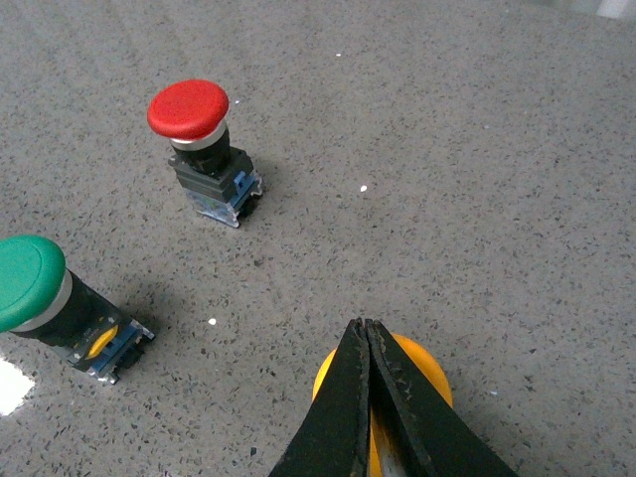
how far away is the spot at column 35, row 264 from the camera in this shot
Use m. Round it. The depth is 0.14 metres.
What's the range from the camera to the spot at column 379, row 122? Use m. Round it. Looks like 0.28 metres.
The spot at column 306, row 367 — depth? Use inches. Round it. Depth: 7 inches.
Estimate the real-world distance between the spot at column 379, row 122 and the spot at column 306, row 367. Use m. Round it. I'd say 0.18 metres.
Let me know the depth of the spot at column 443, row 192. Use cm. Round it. Around 24 centimetres.
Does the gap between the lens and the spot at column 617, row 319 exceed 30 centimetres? No.
